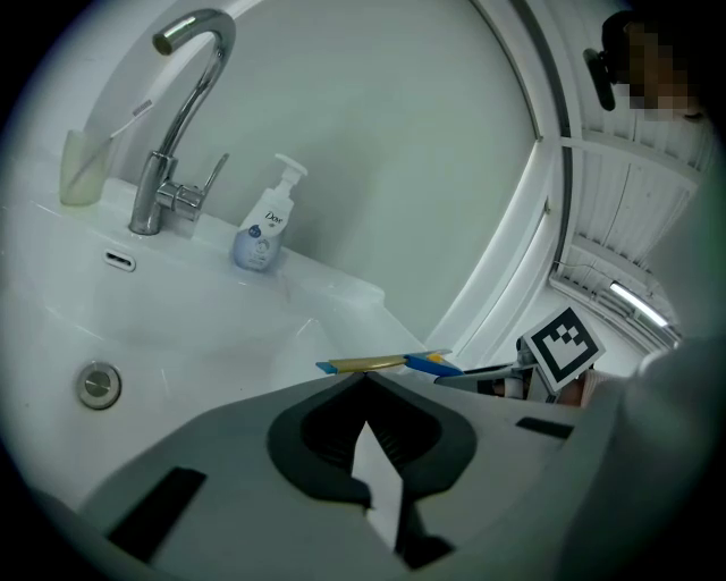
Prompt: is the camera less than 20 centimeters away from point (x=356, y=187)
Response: No

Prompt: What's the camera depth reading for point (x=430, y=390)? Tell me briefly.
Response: Looks like 7.9 centimeters.

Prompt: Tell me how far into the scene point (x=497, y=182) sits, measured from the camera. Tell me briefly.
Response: 70.2 centimeters or so.

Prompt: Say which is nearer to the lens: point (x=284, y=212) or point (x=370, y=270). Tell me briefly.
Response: Point (x=284, y=212).

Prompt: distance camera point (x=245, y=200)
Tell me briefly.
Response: Close to 32.4 centimeters.

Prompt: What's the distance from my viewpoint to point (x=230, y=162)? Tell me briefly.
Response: Roughly 26.9 centimeters from the viewpoint.

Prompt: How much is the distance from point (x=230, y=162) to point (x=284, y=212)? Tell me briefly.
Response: Just about 25.3 centimeters.

